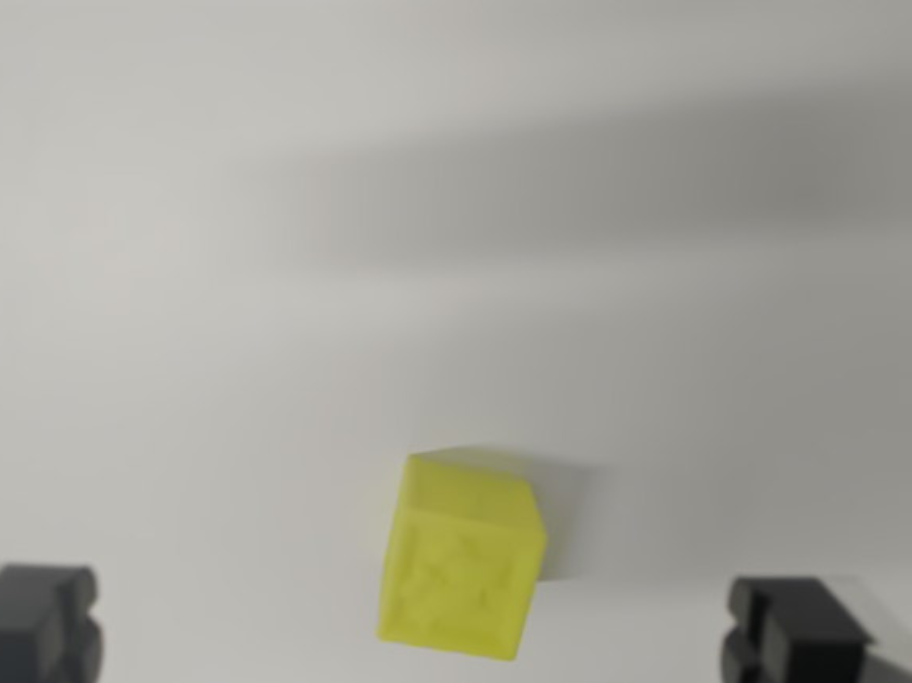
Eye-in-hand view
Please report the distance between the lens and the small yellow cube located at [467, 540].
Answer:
approx. 29.4 centimeters
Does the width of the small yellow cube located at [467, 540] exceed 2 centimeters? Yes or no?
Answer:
yes
